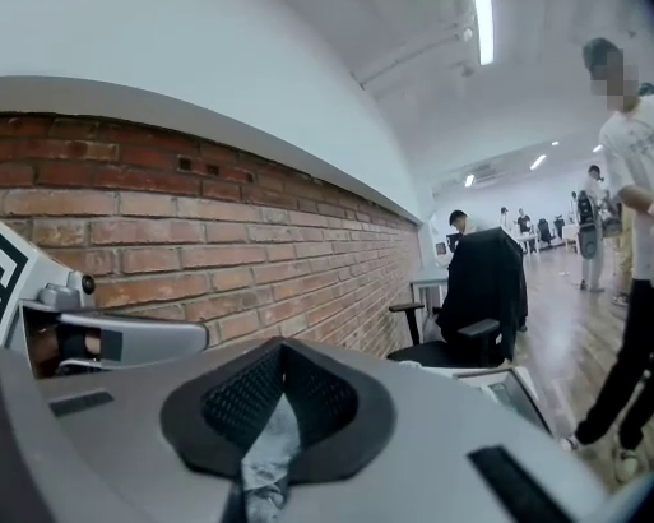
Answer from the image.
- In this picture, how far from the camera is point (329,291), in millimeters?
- about 743 mm
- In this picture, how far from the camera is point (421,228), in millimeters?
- about 2707 mm
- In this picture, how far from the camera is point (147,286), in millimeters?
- about 266 mm
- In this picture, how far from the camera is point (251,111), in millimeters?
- about 360 mm
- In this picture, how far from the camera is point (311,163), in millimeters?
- about 607 mm
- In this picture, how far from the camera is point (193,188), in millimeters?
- about 357 mm
